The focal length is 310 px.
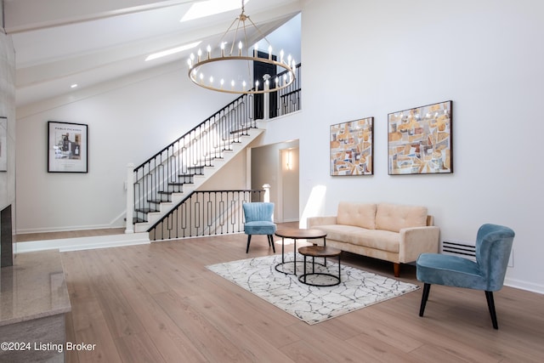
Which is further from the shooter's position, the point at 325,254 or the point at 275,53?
the point at 275,53

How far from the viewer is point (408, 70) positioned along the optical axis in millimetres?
4816

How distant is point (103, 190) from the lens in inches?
279

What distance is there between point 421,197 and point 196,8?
15.3 feet

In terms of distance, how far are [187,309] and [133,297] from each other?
731 millimetres

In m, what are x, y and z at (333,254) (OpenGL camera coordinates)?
(0.74, -0.87, -3.66)

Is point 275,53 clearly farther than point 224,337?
Yes

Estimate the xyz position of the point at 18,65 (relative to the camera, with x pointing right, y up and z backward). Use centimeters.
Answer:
(-324, 148, -392)

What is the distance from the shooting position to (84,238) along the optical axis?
577 centimetres

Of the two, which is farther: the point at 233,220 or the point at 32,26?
the point at 233,220

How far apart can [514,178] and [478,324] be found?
1.94 m

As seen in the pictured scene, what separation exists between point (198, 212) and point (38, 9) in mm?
6318

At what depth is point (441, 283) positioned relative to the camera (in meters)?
2.81

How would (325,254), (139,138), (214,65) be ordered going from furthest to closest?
(214,65) > (139,138) > (325,254)

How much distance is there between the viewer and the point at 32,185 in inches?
251

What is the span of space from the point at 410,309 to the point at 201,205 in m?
6.75

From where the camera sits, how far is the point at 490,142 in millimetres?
3889

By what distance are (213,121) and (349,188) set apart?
184 inches

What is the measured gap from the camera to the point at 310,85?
6.70 meters

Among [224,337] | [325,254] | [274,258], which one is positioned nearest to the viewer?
[224,337]

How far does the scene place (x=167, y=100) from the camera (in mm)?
7957

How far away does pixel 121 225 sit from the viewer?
728 centimetres

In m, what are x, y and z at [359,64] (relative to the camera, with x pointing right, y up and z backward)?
(1.59, 2.14, -5.60)
